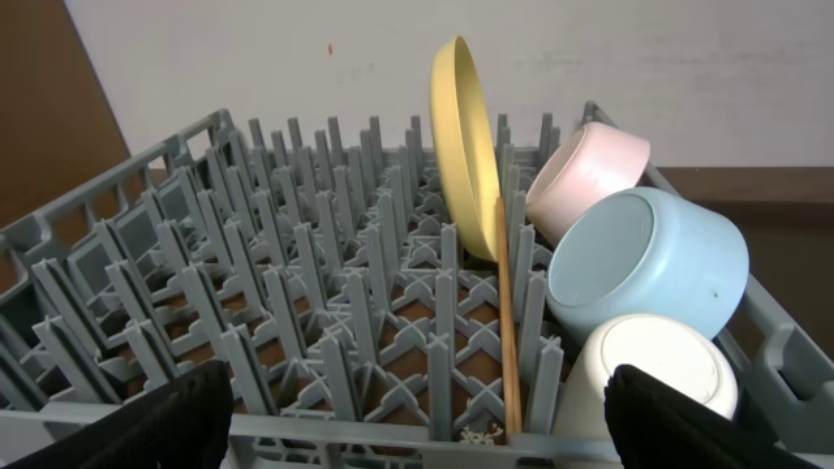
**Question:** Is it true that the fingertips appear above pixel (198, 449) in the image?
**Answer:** yep

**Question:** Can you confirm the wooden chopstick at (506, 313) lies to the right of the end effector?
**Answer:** yep

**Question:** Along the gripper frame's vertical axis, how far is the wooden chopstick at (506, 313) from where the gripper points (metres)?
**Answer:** down: 0.102

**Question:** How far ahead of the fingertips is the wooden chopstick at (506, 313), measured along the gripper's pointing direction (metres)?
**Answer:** 0.164

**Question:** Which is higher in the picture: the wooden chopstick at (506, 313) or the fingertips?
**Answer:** the wooden chopstick at (506, 313)

